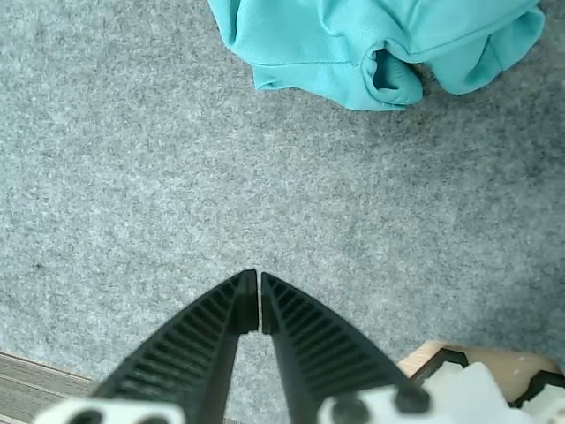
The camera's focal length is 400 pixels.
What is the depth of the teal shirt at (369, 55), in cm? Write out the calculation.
Physical size ≈ 14.1 cm
Endpoints: (237, 55), (525, 55)
Size in pixels = 525 − 237 = 288 px
Distance = focal length × physical size ÷ size in pixels = 400 × 14.1 ÷ 288 = 19.6 cm
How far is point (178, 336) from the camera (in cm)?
9.5
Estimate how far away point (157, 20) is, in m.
0.243
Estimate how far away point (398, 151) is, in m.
0.224
